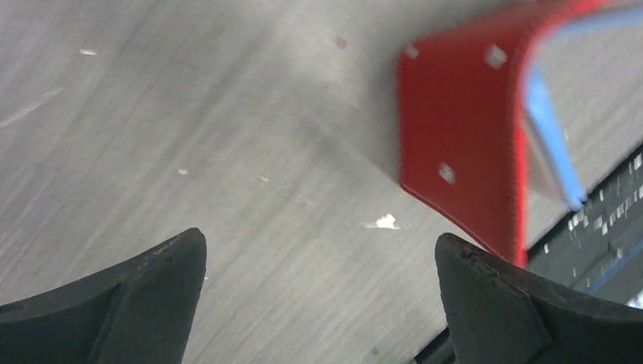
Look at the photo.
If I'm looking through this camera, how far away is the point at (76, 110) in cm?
20 centimetres
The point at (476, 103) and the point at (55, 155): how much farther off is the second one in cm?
6 centimetres
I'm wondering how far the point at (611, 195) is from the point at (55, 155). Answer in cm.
35 centimetres
